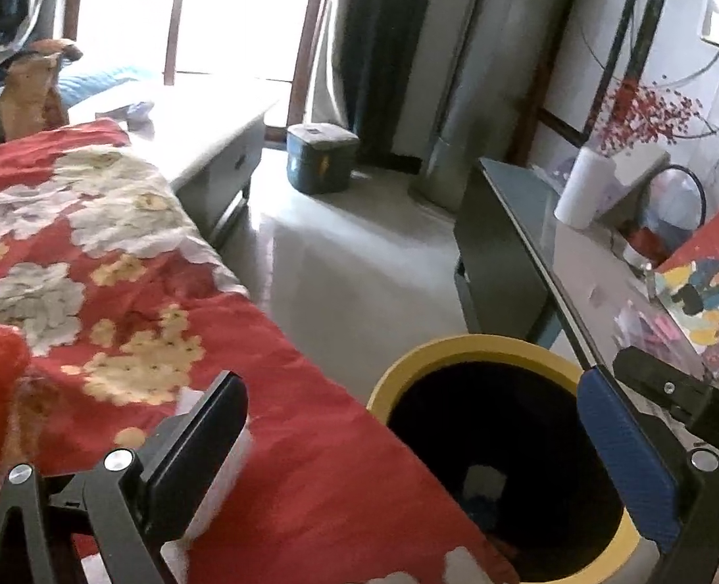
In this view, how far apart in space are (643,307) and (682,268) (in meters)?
0.149

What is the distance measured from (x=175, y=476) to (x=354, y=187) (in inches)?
73.39

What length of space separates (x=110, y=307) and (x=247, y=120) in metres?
1.060

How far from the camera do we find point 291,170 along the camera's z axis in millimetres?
1733

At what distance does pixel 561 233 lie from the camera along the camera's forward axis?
857 mm

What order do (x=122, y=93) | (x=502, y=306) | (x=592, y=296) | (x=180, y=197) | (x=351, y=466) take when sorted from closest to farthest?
1. (x=351, y=466)
2. (x=592, y=296)
3. (x=180, y=197)
4. (x=502, y=306)
5. (x=122, y=93)

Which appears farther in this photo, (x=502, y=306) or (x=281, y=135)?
(x=281, y=135)

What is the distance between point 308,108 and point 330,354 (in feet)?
4.448

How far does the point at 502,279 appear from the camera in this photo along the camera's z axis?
3.051ft

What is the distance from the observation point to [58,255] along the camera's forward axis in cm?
27.3

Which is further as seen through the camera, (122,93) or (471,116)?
(471,116)

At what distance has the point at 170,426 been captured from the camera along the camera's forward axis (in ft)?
0.277

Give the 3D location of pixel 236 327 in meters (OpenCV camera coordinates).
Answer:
(-0.085, 0.025, 0.270)

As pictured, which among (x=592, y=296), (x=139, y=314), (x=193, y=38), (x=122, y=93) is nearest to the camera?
(x=139, y=314)

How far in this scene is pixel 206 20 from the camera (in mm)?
1801

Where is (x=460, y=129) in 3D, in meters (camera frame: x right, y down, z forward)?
(0.427, -0.699, 1.611)

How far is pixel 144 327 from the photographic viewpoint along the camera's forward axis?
0.250 meters

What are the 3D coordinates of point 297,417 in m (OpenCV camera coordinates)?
(-0.036, 0.072, 0.224)

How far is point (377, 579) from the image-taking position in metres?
0.151

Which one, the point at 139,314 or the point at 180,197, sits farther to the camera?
the point at 180,197

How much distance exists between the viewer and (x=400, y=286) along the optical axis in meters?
1.332

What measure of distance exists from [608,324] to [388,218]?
3.872 feet

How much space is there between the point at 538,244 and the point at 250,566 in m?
0.804
